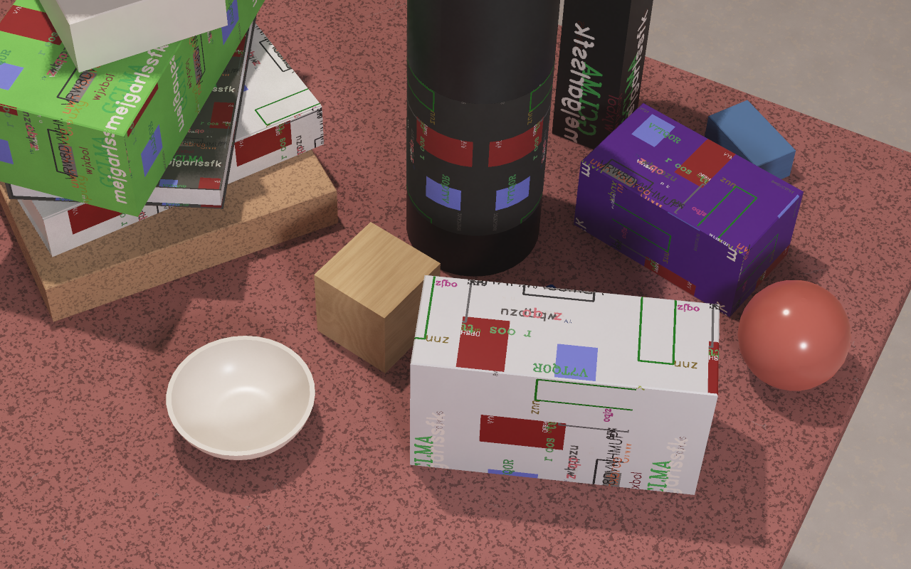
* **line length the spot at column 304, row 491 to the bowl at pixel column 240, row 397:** 7.7 cm
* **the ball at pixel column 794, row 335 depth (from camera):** 102.0 cm
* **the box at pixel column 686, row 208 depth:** 107.9 cm
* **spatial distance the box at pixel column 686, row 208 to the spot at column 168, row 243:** 32.4 cm
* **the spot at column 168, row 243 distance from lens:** 108.9 cm
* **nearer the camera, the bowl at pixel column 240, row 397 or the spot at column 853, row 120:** the bowl at pixel column 240, row 397
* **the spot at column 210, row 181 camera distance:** 105.1 cm
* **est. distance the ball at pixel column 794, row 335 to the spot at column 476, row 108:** 22.9 cm
